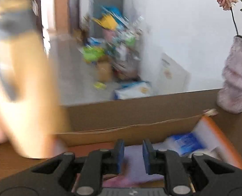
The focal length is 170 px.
Prompt: From the viewpoint of this shot, is the tall yellow bottle at x=25, y=87 under 100 mm away? (Y/N)
Response: N

Prompt: From the viewpoint of this shot, is the lilac cloth at x=135, y=166 under 600 mm away? (Y/N)
Response: Y

Prompt: From the viewpoint of this shot, is the open cardboard box at x=135, y=128 under 100 mm away? (Y/N)
Response: N

Prompt: From the viewpoint of this shot, is the point at x=15, y=106 under 120 mm away? (Y/N)
Response: N

Prompt: From the viewpoint of this shot, is the point at x=238, y=59 under 700 mm away? (Y/N)
Response: Y

